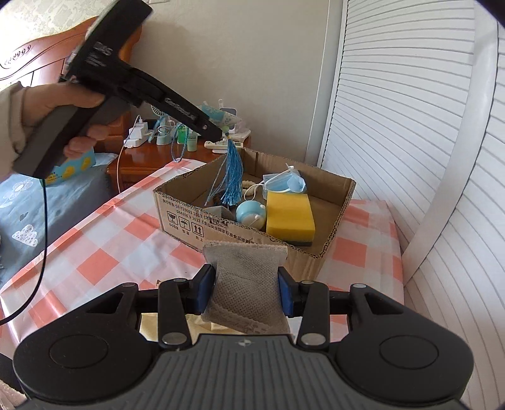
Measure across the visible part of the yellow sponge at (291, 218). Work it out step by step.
Physical size ≈ 6.9 cm
Edge pixels: (266, 217), (313, 219)
Size in the image = √((313 − 266)² + (219 − 217)²) = 47 px
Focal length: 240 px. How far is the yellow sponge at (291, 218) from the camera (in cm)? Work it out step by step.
Depth = focal length × physical size / size in the image = 240 × 6.9 / 47 = 35.2 cm
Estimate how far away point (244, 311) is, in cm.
11.4
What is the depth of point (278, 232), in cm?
32.8
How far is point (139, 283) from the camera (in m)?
0.290
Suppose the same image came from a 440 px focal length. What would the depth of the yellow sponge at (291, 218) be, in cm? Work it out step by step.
Depth = focal length × physical size / size in the image = 440 × 6.9 / 47 = 64.6 cm
